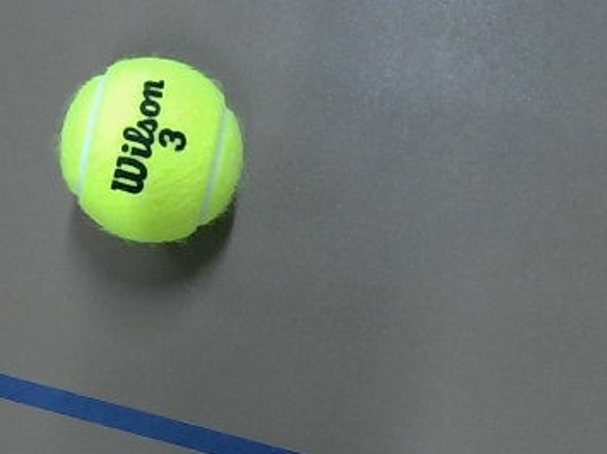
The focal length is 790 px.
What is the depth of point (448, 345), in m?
0.32
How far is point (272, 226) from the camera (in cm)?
33.0
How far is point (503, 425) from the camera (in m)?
0.31
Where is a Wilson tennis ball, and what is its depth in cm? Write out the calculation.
Position in the image: (151, 133)
Endpoints: (103, 74), (199, 224)
Apparent size = sqrt((199 - 103)^2 + (224 - 74)^2) = 178 px
Real size: about 6.4 cm
Depth = focal length * real size / apparent size = 790 * 6.4 / 178 = 28.4 cm
